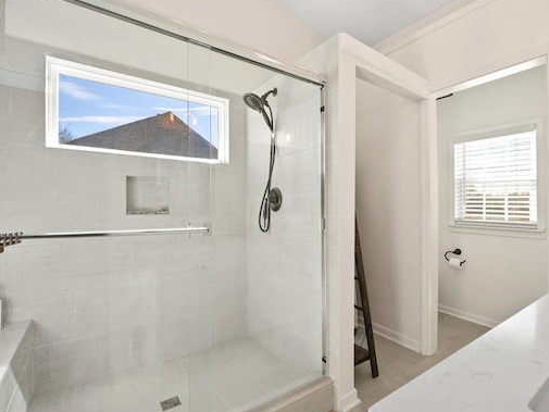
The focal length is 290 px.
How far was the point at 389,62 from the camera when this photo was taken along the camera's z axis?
195 centimetres

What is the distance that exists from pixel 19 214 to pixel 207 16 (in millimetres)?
1840

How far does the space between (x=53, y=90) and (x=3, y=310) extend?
1.10 m

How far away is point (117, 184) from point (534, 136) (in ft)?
11.1

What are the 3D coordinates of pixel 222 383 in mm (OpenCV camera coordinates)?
(-290, 1009, 1649)

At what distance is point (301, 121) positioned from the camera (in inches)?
73.7

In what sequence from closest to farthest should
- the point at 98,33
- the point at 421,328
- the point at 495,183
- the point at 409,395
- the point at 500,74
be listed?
the point at 409,395
the point at 98,33
the point at 500,74
the point at 421,328
the point at 495,183

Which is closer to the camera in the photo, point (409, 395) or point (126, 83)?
point (409, 395)

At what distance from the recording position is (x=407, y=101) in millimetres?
2338

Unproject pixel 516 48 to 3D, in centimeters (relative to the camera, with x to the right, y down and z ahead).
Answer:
(153, -99, 170)

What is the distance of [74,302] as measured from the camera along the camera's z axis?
5.65ft

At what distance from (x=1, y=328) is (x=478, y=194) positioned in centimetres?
373

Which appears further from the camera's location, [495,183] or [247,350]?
[495,183]

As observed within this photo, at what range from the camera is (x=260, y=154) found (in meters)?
1.95

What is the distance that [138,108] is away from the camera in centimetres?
175

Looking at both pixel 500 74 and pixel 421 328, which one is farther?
pixel 421 328

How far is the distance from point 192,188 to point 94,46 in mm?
866

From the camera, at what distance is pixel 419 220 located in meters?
2.26

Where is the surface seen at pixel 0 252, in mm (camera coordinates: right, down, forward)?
(-1209, 208, 1364)

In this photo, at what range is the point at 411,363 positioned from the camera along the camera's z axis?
211cm

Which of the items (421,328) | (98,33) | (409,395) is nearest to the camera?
(409,395)

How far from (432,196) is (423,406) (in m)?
2.05

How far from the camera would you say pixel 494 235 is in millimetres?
2689
